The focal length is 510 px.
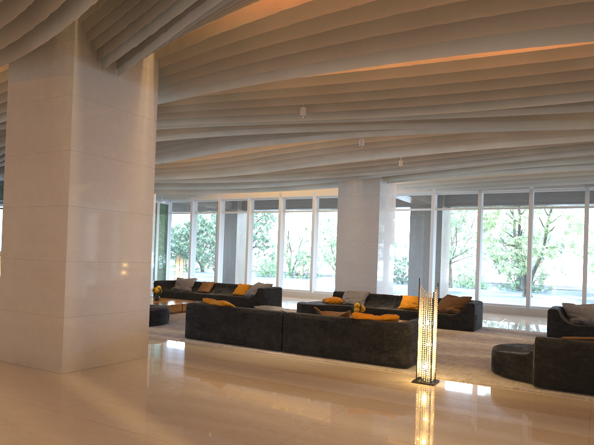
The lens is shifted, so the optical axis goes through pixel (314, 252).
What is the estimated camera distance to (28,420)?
13.6 feet

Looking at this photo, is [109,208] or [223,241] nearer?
[109,208]

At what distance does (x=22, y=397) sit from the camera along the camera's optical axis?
4.76m

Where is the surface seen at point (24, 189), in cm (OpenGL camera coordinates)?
(-345, 75, -612)

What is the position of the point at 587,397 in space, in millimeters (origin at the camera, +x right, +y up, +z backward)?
(2880, -1534, -5436)

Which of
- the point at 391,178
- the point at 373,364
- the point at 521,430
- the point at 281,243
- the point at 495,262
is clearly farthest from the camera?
the point at 281,243

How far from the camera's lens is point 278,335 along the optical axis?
7405mm

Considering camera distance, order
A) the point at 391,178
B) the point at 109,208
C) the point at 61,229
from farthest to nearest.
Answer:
the point at 391,178, the point at 109,208, the point at 61,229

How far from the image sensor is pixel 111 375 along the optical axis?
5.74 meters

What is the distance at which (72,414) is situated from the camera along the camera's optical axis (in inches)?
171

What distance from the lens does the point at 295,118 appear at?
26.2 ft

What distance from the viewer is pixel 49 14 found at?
4824mm

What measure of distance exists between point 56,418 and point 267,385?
2.08 metres

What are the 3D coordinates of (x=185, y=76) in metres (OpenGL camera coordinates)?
(-1.69, 2.30, -6.73)

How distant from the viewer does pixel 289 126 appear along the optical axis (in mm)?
8708

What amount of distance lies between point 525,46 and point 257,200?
47.9 feet

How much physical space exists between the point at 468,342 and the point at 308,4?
20.0 feet

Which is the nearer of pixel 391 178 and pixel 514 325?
pixel 514 325

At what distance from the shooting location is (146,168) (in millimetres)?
6700

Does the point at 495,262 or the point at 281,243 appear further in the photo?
the point at 281,243

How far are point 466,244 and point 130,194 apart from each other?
1115 centimetres

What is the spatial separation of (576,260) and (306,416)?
11.8 metres

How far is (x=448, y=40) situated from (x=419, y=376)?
146 inches
